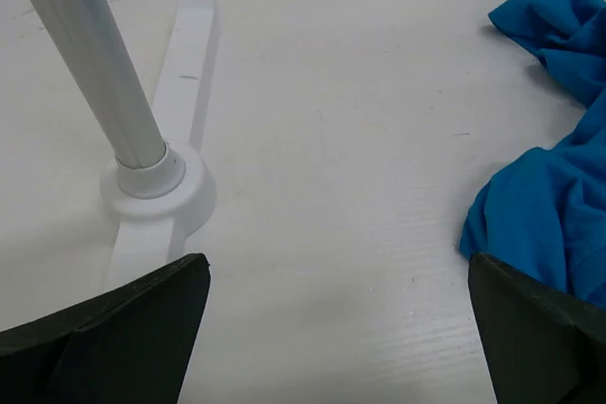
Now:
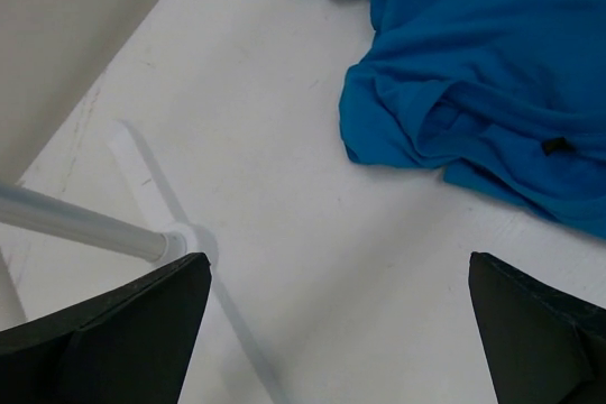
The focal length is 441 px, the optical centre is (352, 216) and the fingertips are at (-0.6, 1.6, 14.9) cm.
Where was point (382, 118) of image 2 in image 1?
[551, 229]
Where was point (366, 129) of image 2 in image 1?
[520, 226]
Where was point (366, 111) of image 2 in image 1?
[535, 206]
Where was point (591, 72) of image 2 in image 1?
out of view
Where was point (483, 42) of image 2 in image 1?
out of view
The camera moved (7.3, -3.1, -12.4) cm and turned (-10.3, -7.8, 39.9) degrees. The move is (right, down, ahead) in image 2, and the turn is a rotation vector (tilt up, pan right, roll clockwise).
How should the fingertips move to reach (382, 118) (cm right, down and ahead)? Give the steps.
In image 1: (551, 229)
Lens distortion: small
With the camera's turn undone = (551, 229) rotated by (10.3, 7.8, -39.9) degrees = (562, -15)
Shift in x = 562 − 382 = 180 px
Pixels from centre = 562 − 352 = 210 px
Depth = (focal length × move right − pixels from centre × move ahead) / shift = (441 × 7.3 − 210 × (-12.4)) / 180 = (3219.3 − (-2604)) / 180 = 5823.3 / 180 = 32.4 cm
Right of the camera = (x − centre x) × depth / focal length = (382 − 352) × 32.4 / 441 = 2.2 cm
Down from the camera = (y − centre y) × depth / focal length = (118 − 216) × 32.4 / 441 = -7.2 cm
Offset = (right, down, depth) − fingertips = (2.2, -7.2, 32.4) − (-0.6, 1.6, 14.9) = (2.8, -8.8, 17.5) cm
Between the fingers? no
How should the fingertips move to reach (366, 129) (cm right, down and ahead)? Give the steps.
In image 1: (520, 226)
Lens distortion: small
With the camera's turn undone = (520, 226) rotated by (10.3, 7.8, -39.9) degrees = (531, 7)
Shift in x = 531 − 366 = 165 px
Pixels from centre = 531 − 352 = 179 px
Depth = (focal length × move right − pixels from centre × move ahead) / shift = (441 × 7.3 − 179 × (-12.4)) / 165 = (3219.3 − (-2219.6)) / 165 = 5438.9 / 165 = 33.0 cm
Right of the camera = (x − centre x) × depth / focal length = (366 − 352) × 33.0 / 441 = 1.0 cm
Down from the camera = (y − centre y) × depth / focal length = (129 − 216) × 33.0 / 441 = -6.5 cm
Offset = (right, down, depth) − fingertips = (1.0, -6.5, 33.0) − (-0.6, 1.6, 14.9) = (1.6, -8.1, 18.1) cm
Between the fingers? no
